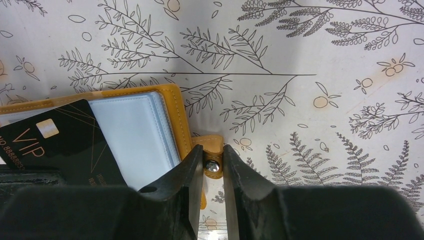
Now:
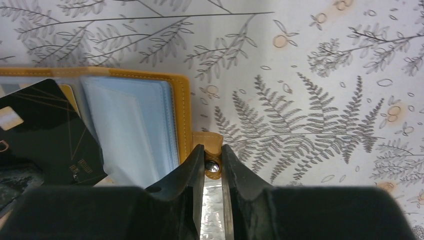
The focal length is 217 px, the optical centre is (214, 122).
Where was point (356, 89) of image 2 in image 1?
[401, 153]
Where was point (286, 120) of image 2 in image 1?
[320, 177]
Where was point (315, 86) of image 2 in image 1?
[355, 146]
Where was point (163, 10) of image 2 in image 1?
[204, 67]
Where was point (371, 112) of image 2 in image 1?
[418, 177]
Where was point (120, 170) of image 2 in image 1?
hidden
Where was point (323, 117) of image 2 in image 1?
[361, 177]
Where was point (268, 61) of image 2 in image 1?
[306, 120]
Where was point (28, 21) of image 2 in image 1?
[80, 71]
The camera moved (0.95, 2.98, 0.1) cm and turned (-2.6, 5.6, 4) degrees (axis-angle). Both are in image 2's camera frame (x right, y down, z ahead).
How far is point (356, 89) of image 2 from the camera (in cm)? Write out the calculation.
Same point in image 1: (401, 153)
Lens distortion: small
With the camera's turn undone = (401, 153) rotated by (2.6, -5.6, -4) degrees = (367, 130)
Parallax in y = 130 - 89 = 41 px
Pixels from centre = 130 - 122 = 8 px
Depth = (focal length * move down - pixels from centre * move ahead) / parallax = (217 * 2.98 - 8 * 0.1) / 41 = (646.66 - 0.8) / 41 = 645.86 / 41 = 15.8 cm
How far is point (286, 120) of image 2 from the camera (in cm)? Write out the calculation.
Same point in image 1: (320, 177)
Lens distortion: small
With the camera's turn undone = (320, 177) rotated by (2.6, -5.6, -4) degrees = (297, 158)
Parallax in y = 158 - 120 = 38 px
Pixels from centre = 158 - 122 = 36 px
Depth = (focal length * move down - pixels from centre * move ahead) / parallax = (217 * 2.98 - 36 * 0.1) / 38 = (646.66 - 3.6) / 38 = 643.06 / 38 = 16.9 cm
